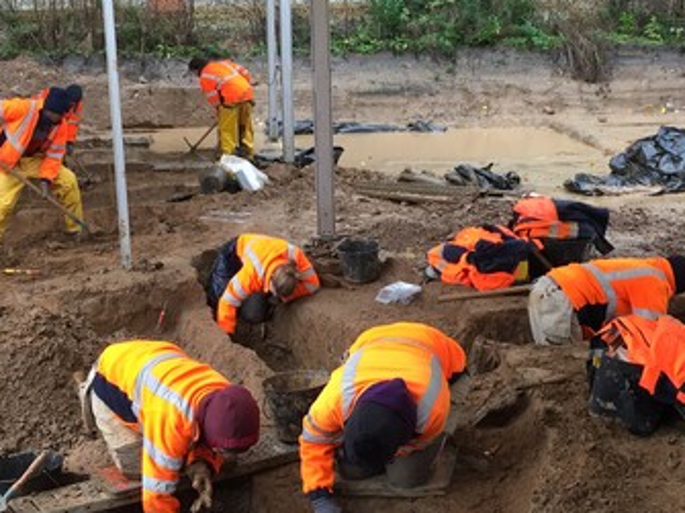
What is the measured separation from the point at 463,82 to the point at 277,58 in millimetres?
5869

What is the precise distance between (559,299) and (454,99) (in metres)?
14.1

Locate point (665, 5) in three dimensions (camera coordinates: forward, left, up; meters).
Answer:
(20.15, -6.76, 5.27)

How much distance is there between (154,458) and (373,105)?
15.4 metres

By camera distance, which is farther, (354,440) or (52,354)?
(52,354)

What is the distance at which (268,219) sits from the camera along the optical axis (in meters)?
8.51

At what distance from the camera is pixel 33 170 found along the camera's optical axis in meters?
7.52

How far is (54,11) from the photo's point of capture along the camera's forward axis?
18925mm

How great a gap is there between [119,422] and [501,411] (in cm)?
172

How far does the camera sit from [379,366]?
11.9 ft

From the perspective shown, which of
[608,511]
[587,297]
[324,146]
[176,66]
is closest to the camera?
[608,511]

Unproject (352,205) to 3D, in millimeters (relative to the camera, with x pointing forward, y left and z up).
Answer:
(9180, -96, 489)

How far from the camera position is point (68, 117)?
7469 mm

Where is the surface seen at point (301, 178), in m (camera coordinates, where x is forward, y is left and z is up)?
(10.55, 0.45, 0.85)

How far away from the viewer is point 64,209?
25.7 ft

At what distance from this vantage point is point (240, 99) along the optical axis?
10837 millimetres

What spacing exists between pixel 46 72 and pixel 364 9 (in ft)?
21.6

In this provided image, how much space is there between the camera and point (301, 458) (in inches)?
152

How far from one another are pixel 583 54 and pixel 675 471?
1626cm

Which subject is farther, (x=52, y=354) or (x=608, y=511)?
(x=52, y=354)

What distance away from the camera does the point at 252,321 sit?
19.0 ft

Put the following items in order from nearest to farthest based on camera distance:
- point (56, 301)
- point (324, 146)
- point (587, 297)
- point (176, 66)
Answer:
point (587, 297), point (56, 301), point (324, 146), point (176, 66)

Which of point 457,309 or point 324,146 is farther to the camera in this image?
point 324,146
